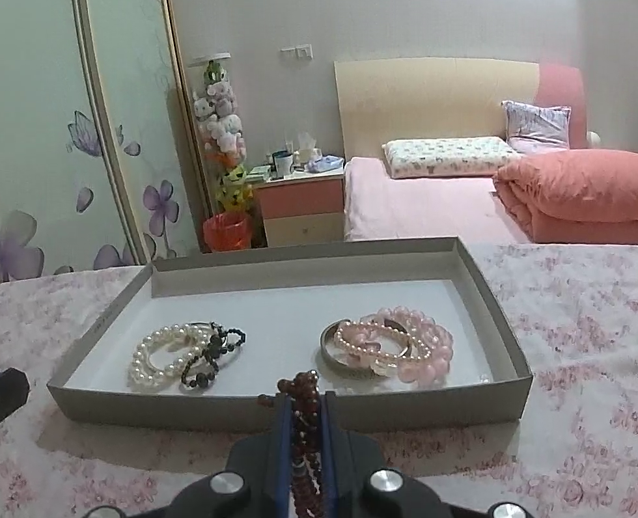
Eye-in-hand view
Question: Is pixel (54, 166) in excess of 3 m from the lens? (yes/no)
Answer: No

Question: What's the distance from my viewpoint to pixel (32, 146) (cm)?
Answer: 103.5 cm

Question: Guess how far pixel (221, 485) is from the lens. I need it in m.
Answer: 0.068 m

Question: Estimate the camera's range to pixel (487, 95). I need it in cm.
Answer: 198.4 cm

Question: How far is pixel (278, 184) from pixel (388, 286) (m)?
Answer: 1.737 m

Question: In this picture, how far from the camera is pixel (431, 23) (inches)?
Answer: 75.5 in

